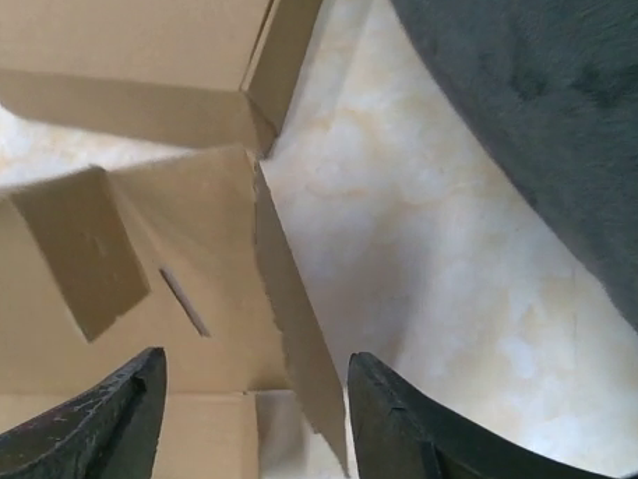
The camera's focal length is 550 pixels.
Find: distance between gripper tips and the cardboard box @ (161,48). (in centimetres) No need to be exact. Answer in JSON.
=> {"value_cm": 29}
